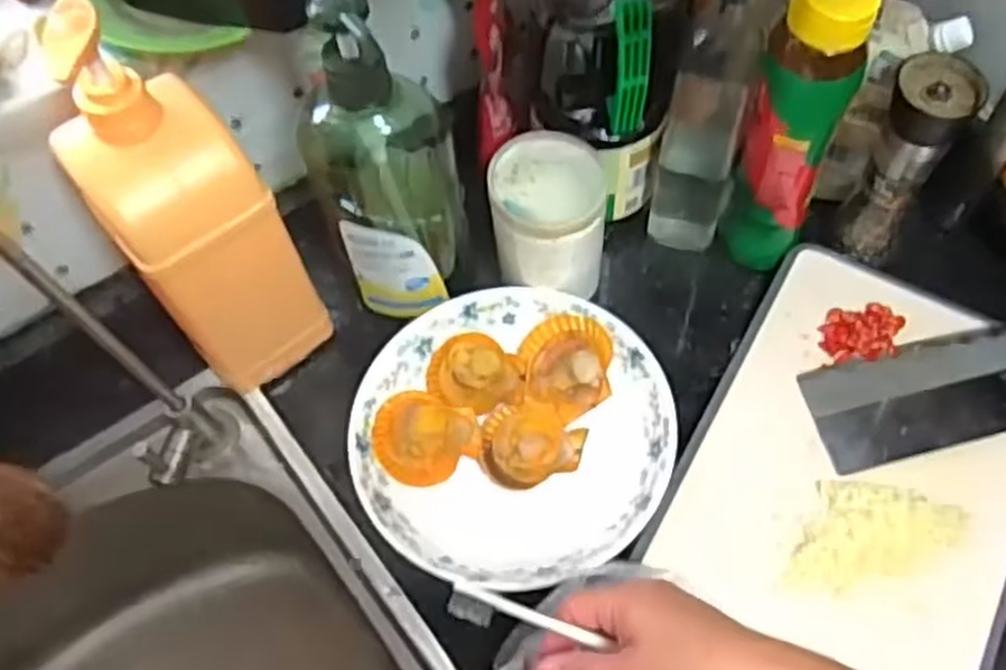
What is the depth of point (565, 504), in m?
0.586
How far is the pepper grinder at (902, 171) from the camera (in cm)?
64.1
